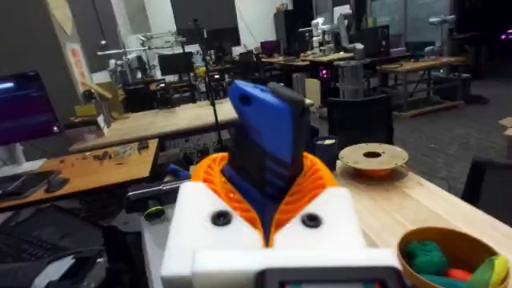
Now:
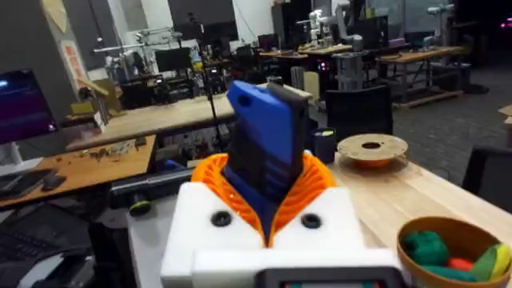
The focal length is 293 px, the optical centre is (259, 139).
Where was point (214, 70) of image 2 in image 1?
[216, 75]
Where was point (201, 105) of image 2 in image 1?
[203, 110]
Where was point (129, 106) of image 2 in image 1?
[131, 109]
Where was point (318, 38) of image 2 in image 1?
[320, 46]
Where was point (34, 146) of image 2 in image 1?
[37, 147]
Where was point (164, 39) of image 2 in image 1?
[167, 43]
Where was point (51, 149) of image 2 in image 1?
[54, 150]
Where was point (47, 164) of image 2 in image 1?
[50, 166]
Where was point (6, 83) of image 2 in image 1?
[12, 85]
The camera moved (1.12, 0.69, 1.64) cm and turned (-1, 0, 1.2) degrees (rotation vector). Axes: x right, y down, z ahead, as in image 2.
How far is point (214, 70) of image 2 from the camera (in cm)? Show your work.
Same point in image 1: (216, 75)
Lens distortion: small
Without the rotation = (216, 75) rotated by (1, 0, -1.2) degrees = (214, 71)
Parallax in y = 71 - 70 = 1 px, too small to triangulate
Depth: about 480.0 cm
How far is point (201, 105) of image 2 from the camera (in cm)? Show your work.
Same point in image 1: (203, 110)
Lens distortion: small
Without the rotation = (203, 110) rotated by (1, 0, -1.2) degrees = (202, 106)
Parallax in x = 202 - 201 = 1 px, too small to triangulate
Depth: about 283.4 cm
